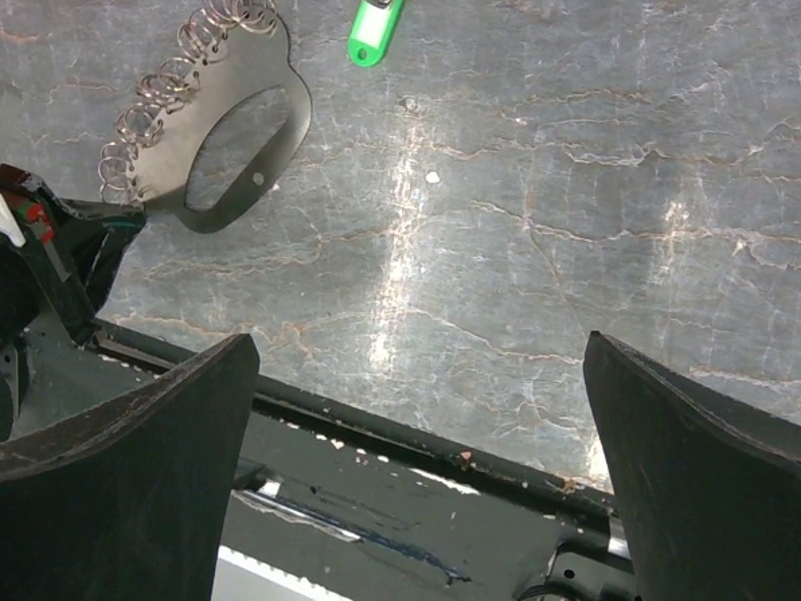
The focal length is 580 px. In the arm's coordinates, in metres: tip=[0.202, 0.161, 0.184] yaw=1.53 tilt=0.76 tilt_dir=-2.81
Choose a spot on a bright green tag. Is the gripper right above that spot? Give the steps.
Bright green tag: pixel (375, 22)
Spot straight below the gripper: (524, 254)
Offset right in the picture ~ -0.080 m
Offset up in the picture ~ 0.121 m
Picture right, in the arm's axes = (cos(yaw), sin(yaw)) = (cos(1.53), sin(1.53)) = (0.041, 0.999)
Picture up, in the arm's axes = (-sin(yaw), cos(yaw)) = (-0.999, 0.041)
Move = offset right * picture right + offset up * picture up = -0.080 * (0.041, 0.999) + 0.121 * (-0.999, 0.041) = (-0.124, -0.075) m
Goal = tip + move = (0.202, 0.161) + (-0.124, -0.075) = (0.078, 0.086) m
Length of the move = sqrt((-0.124)**2 + (-0.075)**2) = 0.145 m
Lined up (within 0.02 m)? 0.145 >= 0.02, so no
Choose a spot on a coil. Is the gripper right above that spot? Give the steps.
Coil: pixel (237, 8)
Spot straight below the gripper: (524, 254)
Offset right in the picture ~ -0.167 m
Offset up in the picture ~ 0.136 m
Picture right, in the arm's axes = (cos(yaw), sin(yaw)) = (cos(1.53), sin(1.53)) = (0.041, 0.999)
Picture up, in the arm's axes = (-sin(yaw), cos(yaw)) = (-0.999, 0.041)
Move = offset right * picture right + offset up * picture up = -0.167 * (0.041, 0.999) + 0.136 * (-0.999, 0.041) = (-0.143, -0.161) m
Goal = tip + move = (0.202, 0.161) + (-0.143, -0.161) = (0.059, 0.000) m
Length of the move = sqrt((-0.143)**2 + (-0.161)**2) = 0.215 m
Lined up (within 0.02 m)? 0.215 >= 0.02, so no
